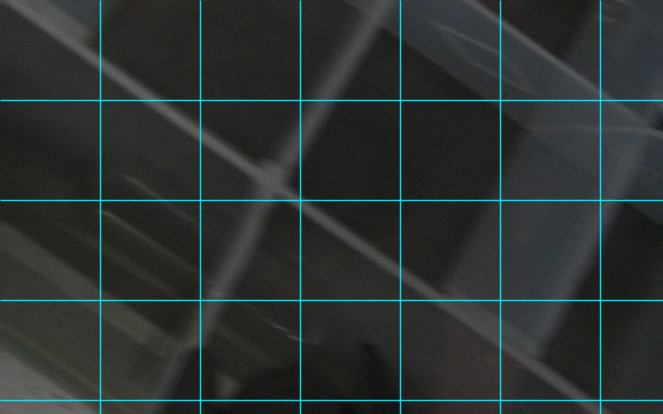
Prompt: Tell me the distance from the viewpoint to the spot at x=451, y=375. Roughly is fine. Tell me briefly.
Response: 192 millimetres or so.

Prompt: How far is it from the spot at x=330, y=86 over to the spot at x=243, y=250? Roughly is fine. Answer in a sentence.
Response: I get 41 millimetres.

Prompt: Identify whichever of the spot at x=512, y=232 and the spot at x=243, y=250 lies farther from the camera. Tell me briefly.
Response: The spot at x=512, y=232, by depth.

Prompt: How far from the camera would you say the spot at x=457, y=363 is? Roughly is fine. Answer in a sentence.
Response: It's about 192 millimetres away.

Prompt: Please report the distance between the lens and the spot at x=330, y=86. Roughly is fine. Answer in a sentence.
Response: I'd estimate 120 millimetres.

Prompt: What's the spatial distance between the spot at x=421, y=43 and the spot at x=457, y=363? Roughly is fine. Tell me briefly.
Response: Somewhere around 103 millimetres.

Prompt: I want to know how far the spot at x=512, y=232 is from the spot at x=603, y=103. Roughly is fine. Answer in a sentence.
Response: My estimate is 47 millimetres.

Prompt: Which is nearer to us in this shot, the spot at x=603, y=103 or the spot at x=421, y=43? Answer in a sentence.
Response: I'd say the spot at x=603, y=103.

